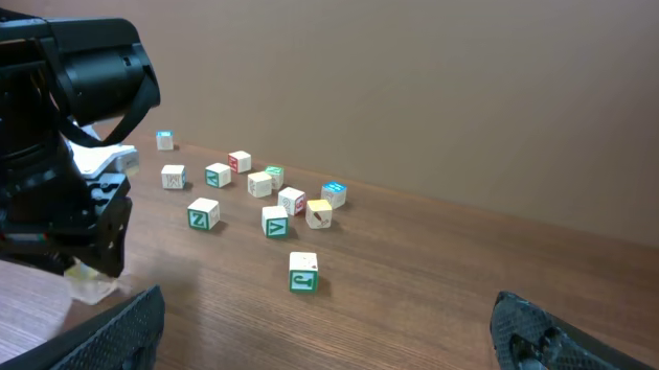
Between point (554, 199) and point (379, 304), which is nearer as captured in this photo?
point (379, 304)

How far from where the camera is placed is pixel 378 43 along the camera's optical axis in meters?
0.55

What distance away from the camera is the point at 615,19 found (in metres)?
0.45

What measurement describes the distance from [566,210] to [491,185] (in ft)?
0.41

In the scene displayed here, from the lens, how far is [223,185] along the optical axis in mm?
569

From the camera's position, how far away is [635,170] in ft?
1.66

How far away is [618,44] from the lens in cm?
45.6

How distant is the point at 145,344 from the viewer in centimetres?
8.6

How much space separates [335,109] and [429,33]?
196mm

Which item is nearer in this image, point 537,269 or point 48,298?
point 48,298

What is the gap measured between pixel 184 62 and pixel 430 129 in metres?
0.49

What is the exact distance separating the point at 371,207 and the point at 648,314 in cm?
35.8

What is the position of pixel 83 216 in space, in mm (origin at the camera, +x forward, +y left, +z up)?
(248, 182, -24)

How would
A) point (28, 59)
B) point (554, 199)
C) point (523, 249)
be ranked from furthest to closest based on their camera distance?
point (554, 199) → point (523, 249) → point (28, 59)

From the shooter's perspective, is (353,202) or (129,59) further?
(353,202)

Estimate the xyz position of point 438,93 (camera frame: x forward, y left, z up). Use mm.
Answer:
(548, -177, 148)

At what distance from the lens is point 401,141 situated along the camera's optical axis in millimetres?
596

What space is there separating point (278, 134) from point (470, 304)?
0.45 m

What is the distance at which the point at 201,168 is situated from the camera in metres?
0.62

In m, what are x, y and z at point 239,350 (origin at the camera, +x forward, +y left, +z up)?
(0.291, 0.078, -0.143)

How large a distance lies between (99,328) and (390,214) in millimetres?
492

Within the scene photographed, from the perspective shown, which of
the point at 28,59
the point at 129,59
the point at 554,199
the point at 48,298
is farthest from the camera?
the point at 554,199

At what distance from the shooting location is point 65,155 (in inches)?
9.48
